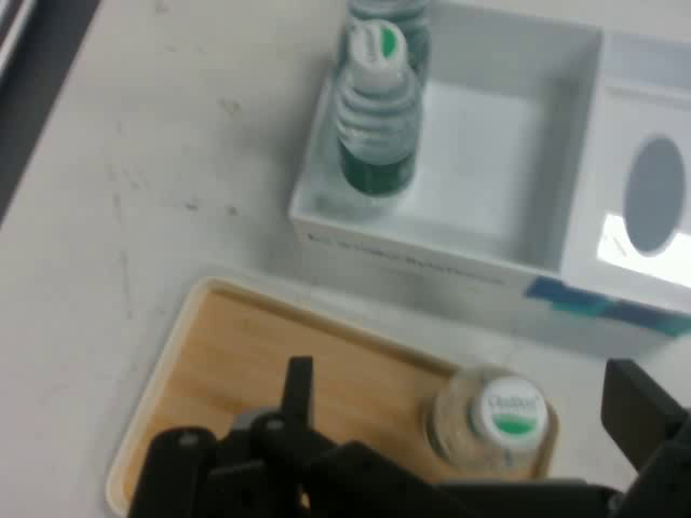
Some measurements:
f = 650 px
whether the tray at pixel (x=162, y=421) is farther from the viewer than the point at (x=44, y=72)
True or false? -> false
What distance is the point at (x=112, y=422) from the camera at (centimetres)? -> approximately 51.6 centimetres
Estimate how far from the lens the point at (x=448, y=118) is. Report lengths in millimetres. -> approximately 556 millimetres
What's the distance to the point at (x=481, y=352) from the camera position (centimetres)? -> approximately 50.7 centimetres
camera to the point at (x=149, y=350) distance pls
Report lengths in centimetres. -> approximately 52.7 centimetres
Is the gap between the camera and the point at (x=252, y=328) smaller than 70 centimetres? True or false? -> true
